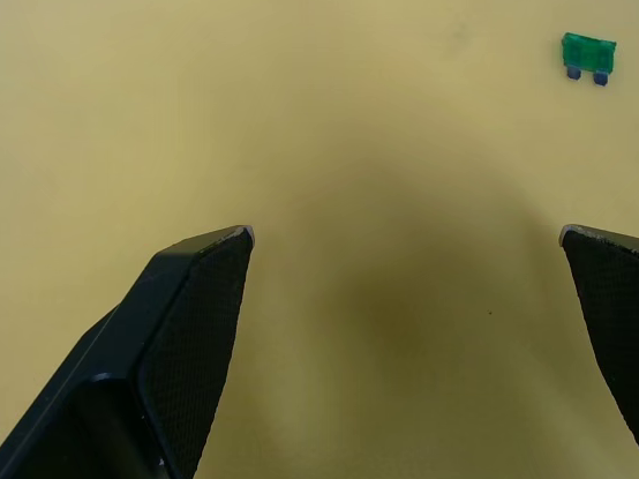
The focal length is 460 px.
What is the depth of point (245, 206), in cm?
11.7
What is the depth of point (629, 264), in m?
0.077
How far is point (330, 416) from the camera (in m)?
0.097
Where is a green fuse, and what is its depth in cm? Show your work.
Location: (585, 53)
Edges: (563, 54), (612, 64)
Size in the image = √((612 − 563)² + (64 − 54)²) = 50 px
True size ≈ 1.8 cm
Distance from the camera = focal length × true size ÷ size in the image = 460 × 1.8 ÷ 50 = 16.6 cm
